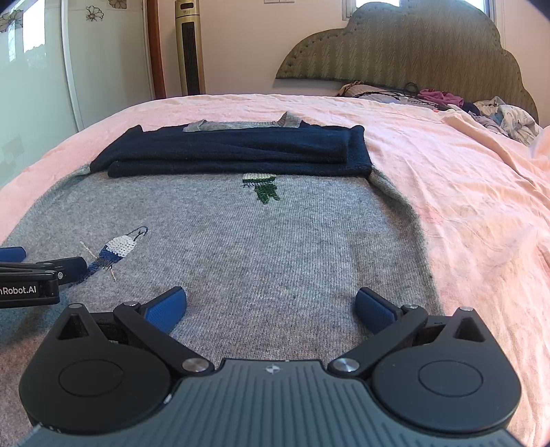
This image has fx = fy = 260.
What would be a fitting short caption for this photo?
Robot gripper over clothing on a bed
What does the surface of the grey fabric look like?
It has a heathered, speckled grey texture.
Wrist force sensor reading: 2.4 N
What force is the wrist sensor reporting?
2.4 N
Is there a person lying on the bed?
No
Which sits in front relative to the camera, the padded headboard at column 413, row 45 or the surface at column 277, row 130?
The surface at column 277, row 130.
